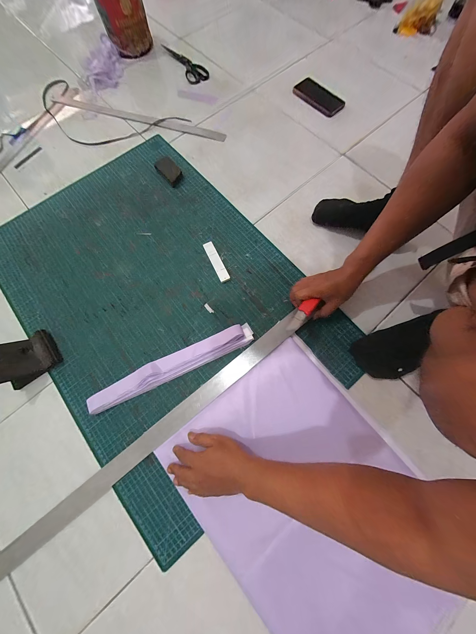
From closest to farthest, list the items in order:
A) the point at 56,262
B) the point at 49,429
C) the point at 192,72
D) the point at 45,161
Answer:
the point at 49,429 < the point at 56,262 < the point at 45,161 < the point at 192,72

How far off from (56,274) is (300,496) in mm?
683

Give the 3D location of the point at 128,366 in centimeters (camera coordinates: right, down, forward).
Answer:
(-24.3, 11.0, 45.7)

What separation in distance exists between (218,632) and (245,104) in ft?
4.558

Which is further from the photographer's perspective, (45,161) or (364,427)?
(45,161)

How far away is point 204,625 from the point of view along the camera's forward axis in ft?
1.342

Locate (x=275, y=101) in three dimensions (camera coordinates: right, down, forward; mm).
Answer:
(133, -753, 716)

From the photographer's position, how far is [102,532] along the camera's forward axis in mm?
374

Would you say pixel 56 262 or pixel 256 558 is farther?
pixel 56 262

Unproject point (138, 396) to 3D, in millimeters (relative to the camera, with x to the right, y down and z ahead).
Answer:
(-213, 171, 440)

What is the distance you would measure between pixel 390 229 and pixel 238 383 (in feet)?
1.323

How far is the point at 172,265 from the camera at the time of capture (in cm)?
52.2

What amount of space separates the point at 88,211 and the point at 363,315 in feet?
2.487

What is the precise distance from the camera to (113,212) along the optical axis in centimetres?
55.0

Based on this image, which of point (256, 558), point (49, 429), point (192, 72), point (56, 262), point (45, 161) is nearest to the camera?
point (256, 558)

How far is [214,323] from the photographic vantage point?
0.479 metres

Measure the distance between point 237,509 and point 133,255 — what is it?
602 mm

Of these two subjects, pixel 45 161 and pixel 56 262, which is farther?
pixel 45 161

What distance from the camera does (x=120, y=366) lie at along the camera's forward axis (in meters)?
0.457

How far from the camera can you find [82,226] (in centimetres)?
54.4

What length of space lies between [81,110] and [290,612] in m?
1.342

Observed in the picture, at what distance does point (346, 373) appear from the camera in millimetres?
451

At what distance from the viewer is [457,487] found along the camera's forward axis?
0.189m
